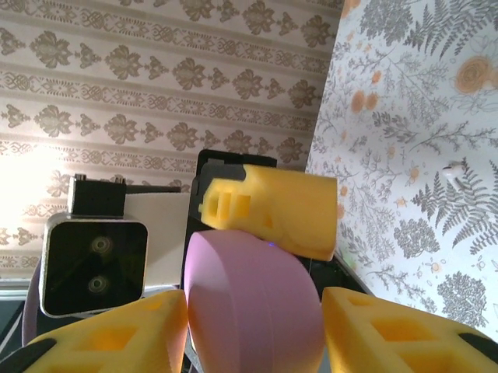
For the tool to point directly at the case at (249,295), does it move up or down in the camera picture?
up
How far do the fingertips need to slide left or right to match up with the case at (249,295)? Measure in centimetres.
left 0.2 centimetres
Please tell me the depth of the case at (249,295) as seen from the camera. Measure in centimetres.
7.1 centimetres
